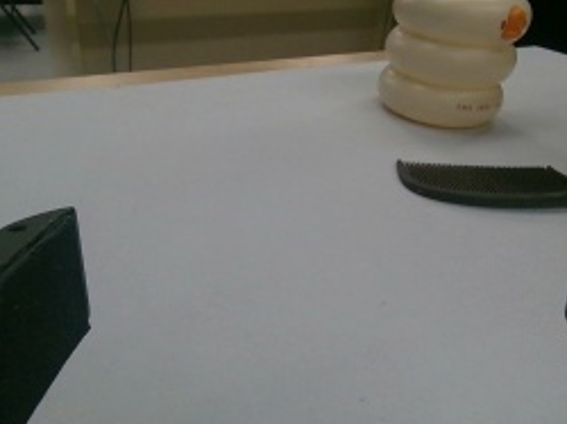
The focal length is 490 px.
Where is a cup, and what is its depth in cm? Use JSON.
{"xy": [463, 19], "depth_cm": 34.7}
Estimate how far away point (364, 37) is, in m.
1.925
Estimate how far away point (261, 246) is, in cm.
24.1
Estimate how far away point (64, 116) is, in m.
0.358
